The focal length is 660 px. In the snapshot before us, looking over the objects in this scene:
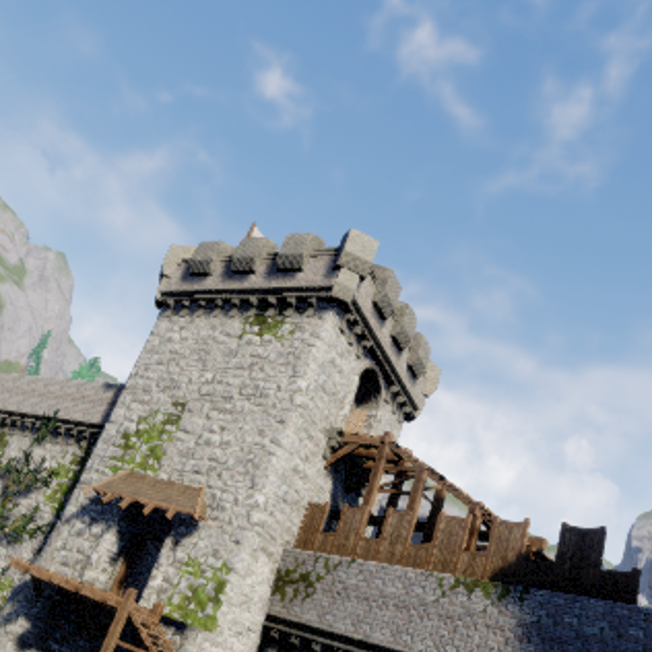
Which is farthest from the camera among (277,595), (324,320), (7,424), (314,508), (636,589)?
(7,424)

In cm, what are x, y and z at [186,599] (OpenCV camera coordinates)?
(-502, 979, 2227)

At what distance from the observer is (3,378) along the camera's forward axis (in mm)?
39020

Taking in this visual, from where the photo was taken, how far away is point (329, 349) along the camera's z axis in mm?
27639

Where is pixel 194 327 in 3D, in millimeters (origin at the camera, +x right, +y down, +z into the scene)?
(-6385, 131, 30786)

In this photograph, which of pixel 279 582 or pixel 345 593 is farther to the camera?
pixel 279 582

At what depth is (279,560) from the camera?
2453cm

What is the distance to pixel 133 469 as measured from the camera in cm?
2691

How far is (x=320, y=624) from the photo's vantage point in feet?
71.5

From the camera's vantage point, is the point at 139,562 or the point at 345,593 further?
the point at 139,562

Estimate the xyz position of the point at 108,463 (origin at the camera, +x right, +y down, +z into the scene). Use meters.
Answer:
(-9.74, 6.13, 27.68)

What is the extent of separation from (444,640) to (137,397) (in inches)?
668

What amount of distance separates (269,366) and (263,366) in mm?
308

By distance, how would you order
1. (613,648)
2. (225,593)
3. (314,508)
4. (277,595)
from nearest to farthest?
(613,648), (225,593), (277,595), (314,508)

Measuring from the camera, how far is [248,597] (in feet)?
72.6

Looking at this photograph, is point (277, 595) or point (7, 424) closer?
point (277, 595)

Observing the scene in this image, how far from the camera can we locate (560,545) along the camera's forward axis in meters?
19.7

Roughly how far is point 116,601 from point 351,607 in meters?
7.88

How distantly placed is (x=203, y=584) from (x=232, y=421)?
666cm

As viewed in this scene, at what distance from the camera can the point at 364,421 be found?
31730mm

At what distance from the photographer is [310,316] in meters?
28.1

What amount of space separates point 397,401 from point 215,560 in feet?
45.1

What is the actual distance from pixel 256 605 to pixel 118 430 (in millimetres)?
10804
